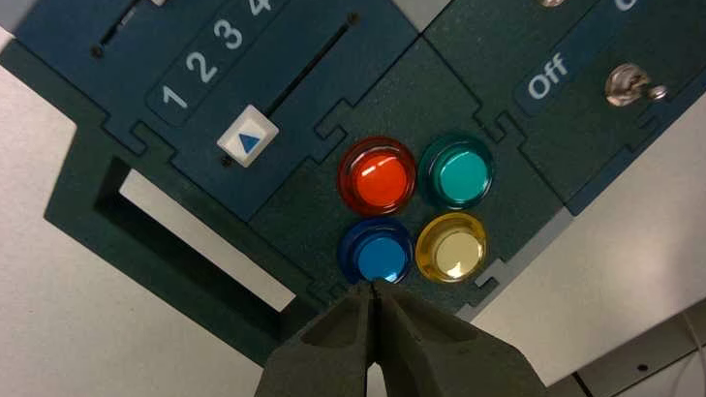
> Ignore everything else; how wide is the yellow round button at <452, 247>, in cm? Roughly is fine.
3 centimetres
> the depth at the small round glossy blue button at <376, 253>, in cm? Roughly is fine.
17 centimetres
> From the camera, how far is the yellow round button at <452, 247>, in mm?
178 millimetres
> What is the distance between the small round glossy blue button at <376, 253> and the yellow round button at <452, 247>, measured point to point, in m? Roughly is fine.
0.03 metres
